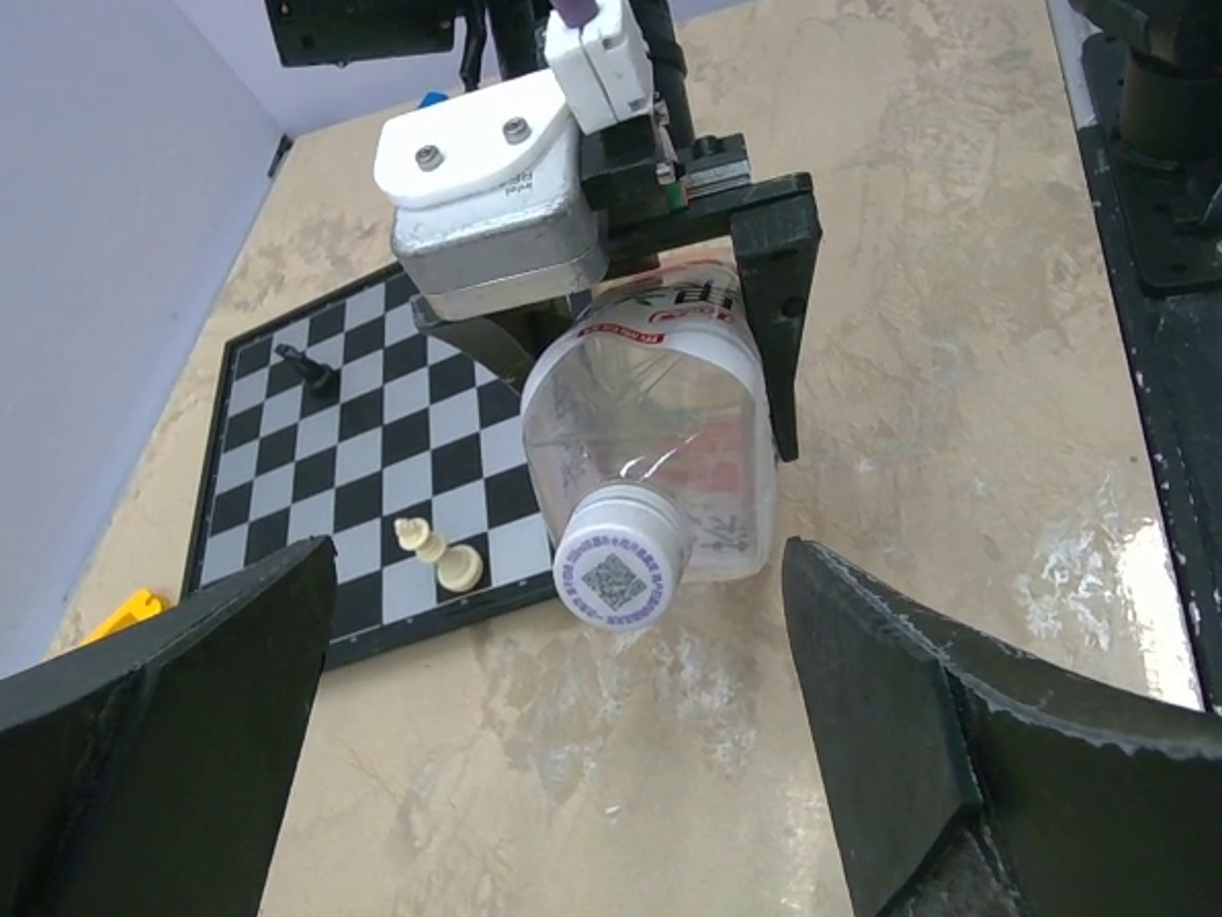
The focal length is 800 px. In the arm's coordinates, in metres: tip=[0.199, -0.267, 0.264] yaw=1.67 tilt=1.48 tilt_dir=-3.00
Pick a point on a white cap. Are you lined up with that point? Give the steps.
White cap: pixel (625, 547)
Going straight down, the gripper lands at: (824, 808)
Gap right in the image ≈ 0.001 m
Gap up in the image ≈ 0.018 m
Image right, in the arm's axes = (cos(yaw), sin(yaw)) = (cos(1.67), sin(1.67)) = (-0.099, 0.995)
Image up, in the arm's axes = (-sin(yaw), cos(yaw)) = (-0.995, -0.099)
Move = gap right × image right + gap up × image up = 0.001 × (-0.099, 0.995) + 0.018 × (-0.995, -0.099) = (-0.018, -0.001) m
New position = tip + move = (0.199, -0.267) + (-0.018, -0.001) = (0.181, -0.268) m
Length of the move = √((-0.018)² + (-0.001)²) = 0.018 m
Lined up (within 0.02 m)? 0.018 < 0.02, so yes
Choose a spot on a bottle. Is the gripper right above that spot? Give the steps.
Bottle: pixel (649, 441)
Going straight down, the gripper lands at: (824, 808)
Gap right in the image ≈ 0.000 m
Gap up in the image ≈ 0.062 m
Image right, in the arm's axes = (cos(yaw), sin(yaw)) = (cos(1.67), sin(1.67)) = (-0.099, 0.995)
Image up, in the arm's axes = (-sin(yaw), cos(yaw)) = (-0.995, -0.099)
Move = gap right × image right + gap up × image up = 0.000 × (-0.099, 0.995) + 0.062 × (-0.995, -0.099) = (-0.062, -0.006) m
New position = tip + move = (0.199, -0.267) + (-0.062, -0.006) = (0.137, -0.273) m
Length of the move = √((-0.062)² + (-0.006)²) = 0.062 m
Lined up (within 0.02 m)? 0.062 ≥ 0.02, so no
